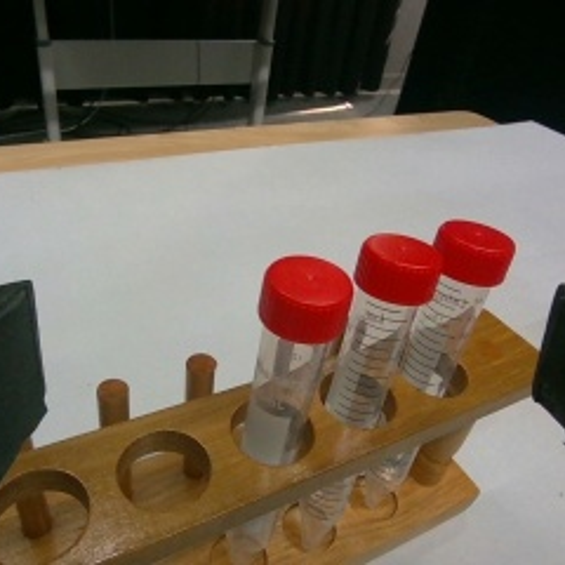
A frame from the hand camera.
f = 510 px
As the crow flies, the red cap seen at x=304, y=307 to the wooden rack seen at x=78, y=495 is 7.1 cm.
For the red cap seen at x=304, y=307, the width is 1.9 cm.
